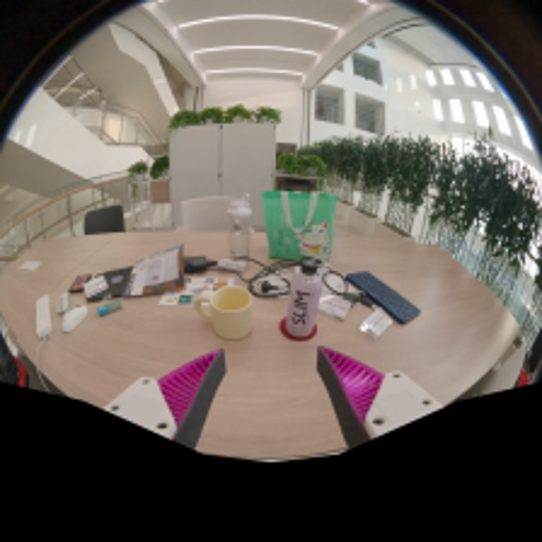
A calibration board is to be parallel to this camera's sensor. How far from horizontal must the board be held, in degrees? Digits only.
61
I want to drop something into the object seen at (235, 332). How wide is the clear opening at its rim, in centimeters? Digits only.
8.6
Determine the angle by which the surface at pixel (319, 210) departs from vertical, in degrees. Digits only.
3
